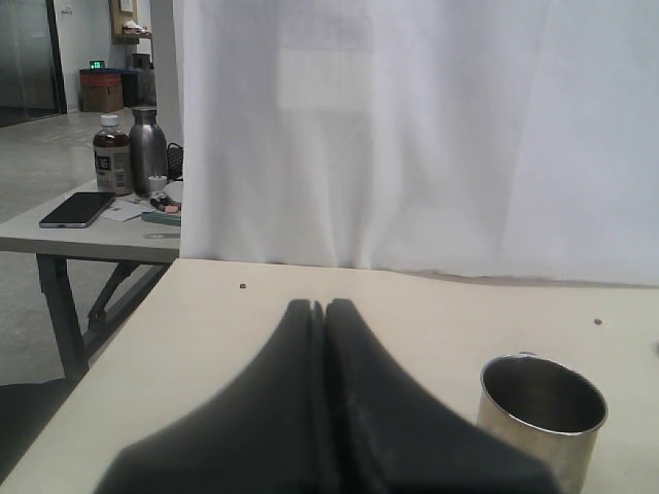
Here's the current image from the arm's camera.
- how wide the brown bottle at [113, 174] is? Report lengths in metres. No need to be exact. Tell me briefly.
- In reality, the brown bottle at [113, 174] is 0.07 metres wide.
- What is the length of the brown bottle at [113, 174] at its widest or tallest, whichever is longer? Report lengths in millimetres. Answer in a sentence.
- Along its longest axis, the brown bottle at [113, 174] measures 163 millimetres.
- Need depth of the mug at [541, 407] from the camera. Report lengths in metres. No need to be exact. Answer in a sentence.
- The z-distance from the camera to the mug at [541, 407] is 0.40 metres.
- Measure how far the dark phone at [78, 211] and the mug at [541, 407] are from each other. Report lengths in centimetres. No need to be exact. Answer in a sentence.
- The real-world distance between the dark phone at [78, 211] and the mug at [541, 407] is approximately 82 centimetres.
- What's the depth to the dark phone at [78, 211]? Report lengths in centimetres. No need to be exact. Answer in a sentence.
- Looking through the camera, the dark phone at [78, 211] is about 92 centimetres away.
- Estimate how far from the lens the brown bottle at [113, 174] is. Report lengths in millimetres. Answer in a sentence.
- The estimated depth of the brown bottle at [113, 174] from the camera is 1032 millimetres.
